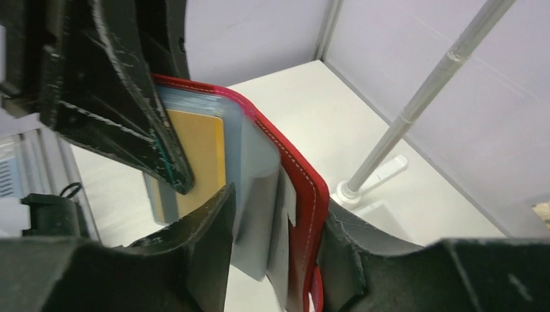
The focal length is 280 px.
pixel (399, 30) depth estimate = 65.0 centimeters.
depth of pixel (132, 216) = 50.9 centimeters.
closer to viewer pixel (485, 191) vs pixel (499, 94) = Pixel (499, 94).
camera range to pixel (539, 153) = 51.4 centimeters.
